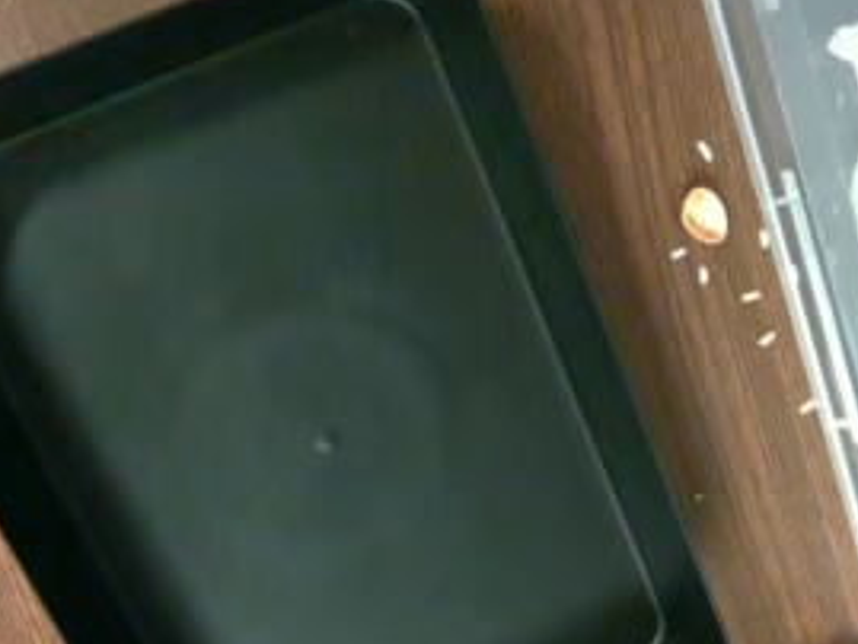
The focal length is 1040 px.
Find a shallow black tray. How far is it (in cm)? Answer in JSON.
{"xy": [205, 240], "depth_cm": 32.9}
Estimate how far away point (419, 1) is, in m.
0.33
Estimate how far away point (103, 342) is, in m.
0.33
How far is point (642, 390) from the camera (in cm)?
37.0
